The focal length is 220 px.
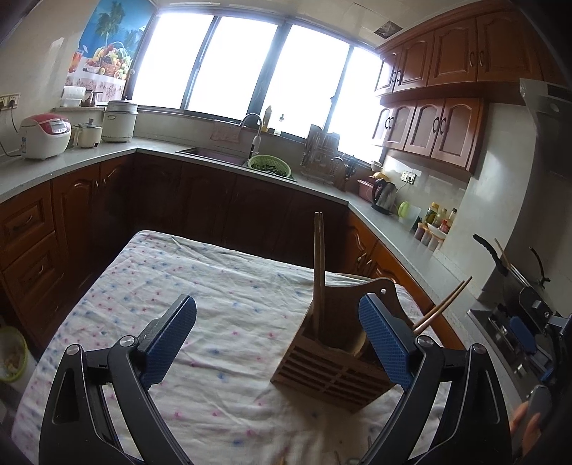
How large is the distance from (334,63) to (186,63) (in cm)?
139.3

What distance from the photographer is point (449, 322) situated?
1.456ft

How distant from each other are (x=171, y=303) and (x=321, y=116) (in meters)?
1.977

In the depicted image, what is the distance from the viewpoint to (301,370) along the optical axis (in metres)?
0.231

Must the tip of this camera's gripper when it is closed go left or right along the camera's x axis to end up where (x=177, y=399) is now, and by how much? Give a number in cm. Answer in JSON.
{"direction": "left", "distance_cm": 11.7}

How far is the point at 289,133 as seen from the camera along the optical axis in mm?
1775

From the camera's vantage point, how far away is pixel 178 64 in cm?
148.0

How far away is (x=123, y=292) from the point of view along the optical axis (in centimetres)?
30.4

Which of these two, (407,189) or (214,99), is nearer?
(407,189)

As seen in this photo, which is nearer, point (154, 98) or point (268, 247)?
point (268, 247)

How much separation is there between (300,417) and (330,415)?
4.6 centimetres

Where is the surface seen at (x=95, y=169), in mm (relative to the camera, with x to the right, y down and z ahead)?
(-905, -329, 806)

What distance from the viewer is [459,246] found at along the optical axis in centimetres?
74.3

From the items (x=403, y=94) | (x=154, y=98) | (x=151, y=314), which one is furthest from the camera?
(x=154, y=98)

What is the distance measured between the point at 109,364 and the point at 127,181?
1.477 meters

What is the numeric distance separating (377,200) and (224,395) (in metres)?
1.488

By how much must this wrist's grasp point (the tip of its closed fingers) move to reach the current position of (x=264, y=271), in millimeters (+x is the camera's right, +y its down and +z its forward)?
(-23, 47, 360)

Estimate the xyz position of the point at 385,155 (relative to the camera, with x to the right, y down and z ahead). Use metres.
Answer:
(1.101, -0.794, 1.915)

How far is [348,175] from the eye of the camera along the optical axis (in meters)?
1.615

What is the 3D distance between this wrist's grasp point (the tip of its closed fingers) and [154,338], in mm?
76

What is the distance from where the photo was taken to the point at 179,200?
1305mm

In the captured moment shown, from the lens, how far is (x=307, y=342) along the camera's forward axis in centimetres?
21.3

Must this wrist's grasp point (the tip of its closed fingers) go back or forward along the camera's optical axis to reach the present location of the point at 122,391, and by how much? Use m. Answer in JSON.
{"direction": "back", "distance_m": 0.089}

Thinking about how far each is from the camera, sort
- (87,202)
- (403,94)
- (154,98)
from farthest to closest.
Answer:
1. (154,98)
2. (403,94)
3. (87,202)

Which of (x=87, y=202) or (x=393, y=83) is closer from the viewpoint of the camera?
(x=87, y=202)

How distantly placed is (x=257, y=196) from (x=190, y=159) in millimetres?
472

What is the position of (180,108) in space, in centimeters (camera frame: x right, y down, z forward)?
(-87.9, -116.3, 166.5)
